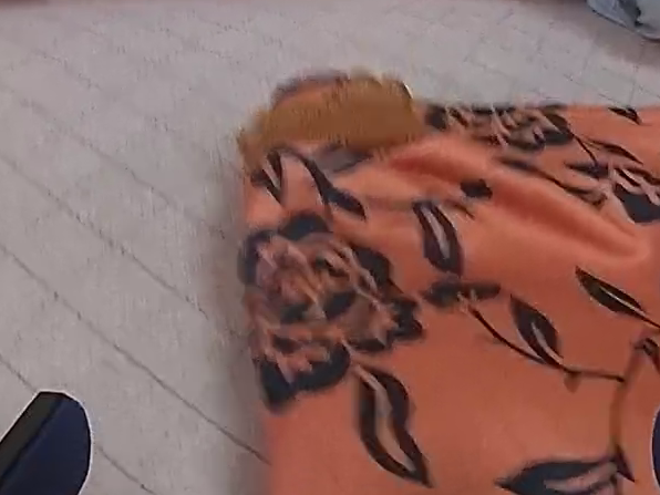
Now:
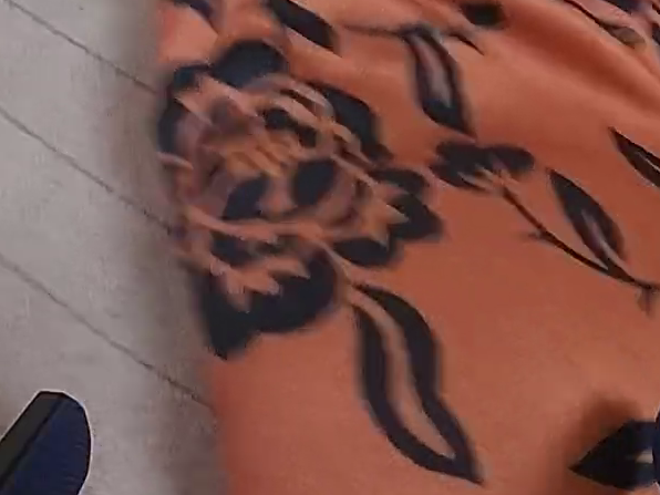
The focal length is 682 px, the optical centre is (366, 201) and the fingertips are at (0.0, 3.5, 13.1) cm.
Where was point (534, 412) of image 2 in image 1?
[474, 447]
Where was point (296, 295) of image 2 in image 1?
[321, 371]
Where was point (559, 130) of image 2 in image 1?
[530, 269]
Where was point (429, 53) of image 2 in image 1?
[432, 219]
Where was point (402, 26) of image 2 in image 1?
[413, 201]
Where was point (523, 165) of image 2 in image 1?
[491, 294]
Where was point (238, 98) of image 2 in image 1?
[295, 249]
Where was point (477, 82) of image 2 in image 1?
[468, 238]
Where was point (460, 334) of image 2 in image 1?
[427, 397]
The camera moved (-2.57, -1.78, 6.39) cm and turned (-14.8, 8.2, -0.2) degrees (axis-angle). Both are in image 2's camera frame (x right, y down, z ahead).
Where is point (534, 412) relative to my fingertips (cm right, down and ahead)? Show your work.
Match in image 1: (474, 447)
Lens distortion: noticeable, but triangulation still works here
With the camera's turn undone = (474, 447) rotated by (14.8, -8.2, 0.2) degrees = (371, 259)
Parallax in x = 371 - 534 = -163 px
Pixels from centre = 371 - 366 = 5 px
Depth = (focal length * move right - pixels from centre * move ahead) / parallax = (682 * (-2.57) - 5 * 6.39) / (-163) = (-1752.74 - 31.95) / (-163) = -1784.69 / (-163) = 10.9 cm
Right of the camera ~ 2.8 cm
Down from the camera ~ 3.6 cm
From the fingertips = (right, down, depth) - fingertips = (2.8, 3.6, 10.9) - (0.0, 3.5, 13.1) = (2.8, 0.1, -2.2) cm
Between the fingers? maybe
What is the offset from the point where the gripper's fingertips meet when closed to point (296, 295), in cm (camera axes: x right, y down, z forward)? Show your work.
Match in image 1: (321, 371)
Lens distortion: small
With the camera's turn undone = (321, 371) rotated by (14.8, -8.2, 0.2) degrees = (223, 192)
Parallax in y = 192 - 295 = -103 px
Pixels from centre = 192 - 201 = -9 px
Depth = (focal length * move down - pixels from centre * move ahead) / parallax = (682 * (-1.78) - (-9) * 6.39) / (-103) = (-1213.96 - (-57.51)) / (-103) = -1156.45 / (-103) = 11.2 cm
Right of the camera = (x - centre x) * depth / focal length = (296 - 366) * 11.2 / 682 = -1.1 cm
Down from the camera = (y - centre y) * depth / focal length = (295 - 201) * 11.2 / 682 = 1.5 cm
From the fingertips = (right, down, depth) - fingertips = (-1.1, 1.5, 11.2) - (0.0, 3.5, 13.1) = (-1.1, -2.0, -1.9) cm
Between the fingers? no
